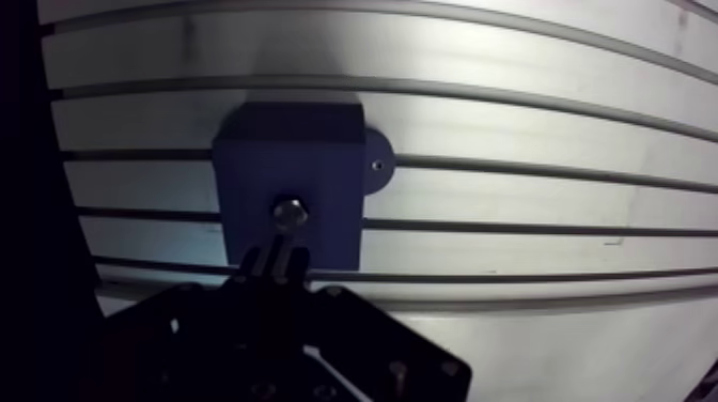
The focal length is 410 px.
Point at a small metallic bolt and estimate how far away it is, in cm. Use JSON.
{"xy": [290, 214], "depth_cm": 20.2}
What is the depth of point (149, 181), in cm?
27.4
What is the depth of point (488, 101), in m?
0.249
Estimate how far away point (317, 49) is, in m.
0.231
